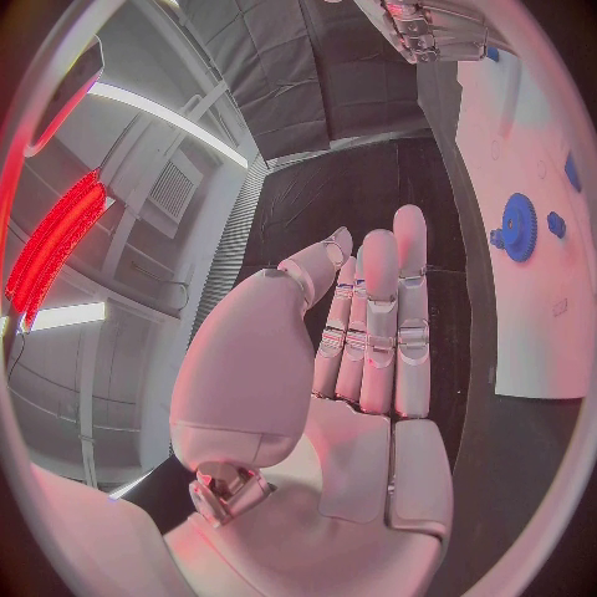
> In three-dimensional space, how far apart are the spot at <238, 245> and the spot at <280, 133>?
Approximately 30.3 in.
> Which is closer: the spot at <445, 373>, the spot at <180, 260>?
Should be the spot at <445, 373>.
> Given the spot at <280, 133> and the spot at <434, 306>, return the one closer to the camera.
The spot at <434, 306>, I think.
> How far from the camera would you say the spot at <351, 115> is?
Estimated at 32.9 in.
> Estimate how far from the lens the spot at <443, 223> is.
The spot at <443, 223> sits about 24.7 in away.
> I want to know how far the spot at <238, 245> is from the camera.
48.7 in or so.
> Kindly provide the distance between the spot at <443, 223> and the spot at <180, 260>.
Somewhere around 92.5 in.
